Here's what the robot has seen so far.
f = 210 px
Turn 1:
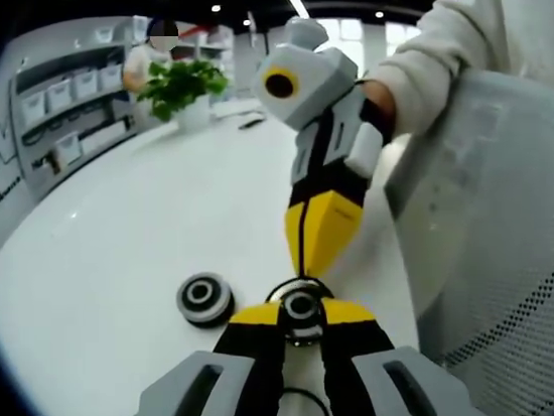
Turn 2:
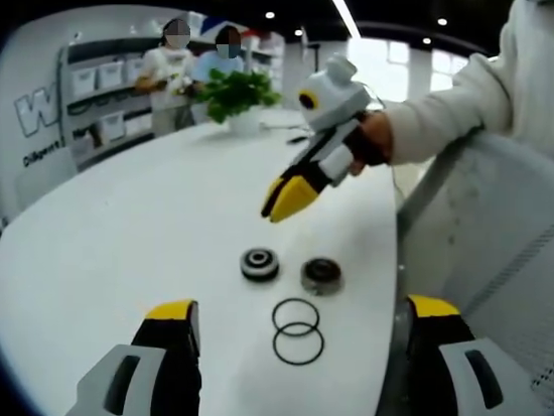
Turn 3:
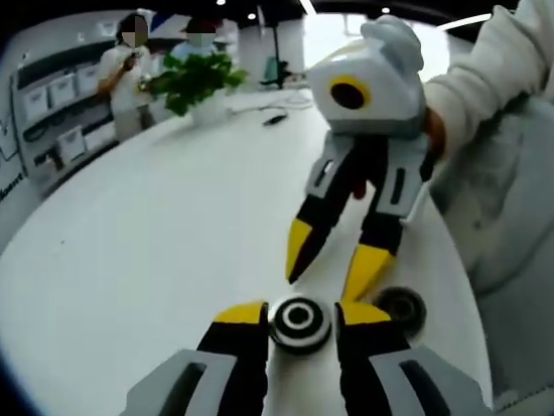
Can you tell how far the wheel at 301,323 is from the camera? 0.122 m
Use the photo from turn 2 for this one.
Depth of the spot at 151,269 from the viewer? 0.237 m
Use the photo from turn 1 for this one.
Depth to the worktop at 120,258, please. 0.200 m
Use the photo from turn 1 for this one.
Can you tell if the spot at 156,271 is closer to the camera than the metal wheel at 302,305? no
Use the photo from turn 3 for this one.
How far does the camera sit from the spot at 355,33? 3.544 m
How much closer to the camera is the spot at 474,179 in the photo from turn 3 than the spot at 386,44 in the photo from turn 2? 3.347 m
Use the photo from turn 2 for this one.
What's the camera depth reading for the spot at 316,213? 0.339 m
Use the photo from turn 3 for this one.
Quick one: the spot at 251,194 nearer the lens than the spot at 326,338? no
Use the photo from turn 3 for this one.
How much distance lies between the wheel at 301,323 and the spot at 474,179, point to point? 0.266 m
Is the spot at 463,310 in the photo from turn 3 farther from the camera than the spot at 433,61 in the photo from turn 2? no
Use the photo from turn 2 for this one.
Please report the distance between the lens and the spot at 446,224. 0.214 m
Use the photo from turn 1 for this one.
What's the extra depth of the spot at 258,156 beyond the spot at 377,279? 0.250 m
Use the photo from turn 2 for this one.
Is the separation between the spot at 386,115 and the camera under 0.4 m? yes
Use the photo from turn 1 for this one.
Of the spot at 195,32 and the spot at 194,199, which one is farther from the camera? the spot at 195,32
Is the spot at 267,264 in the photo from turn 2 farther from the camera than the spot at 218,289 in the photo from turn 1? yes
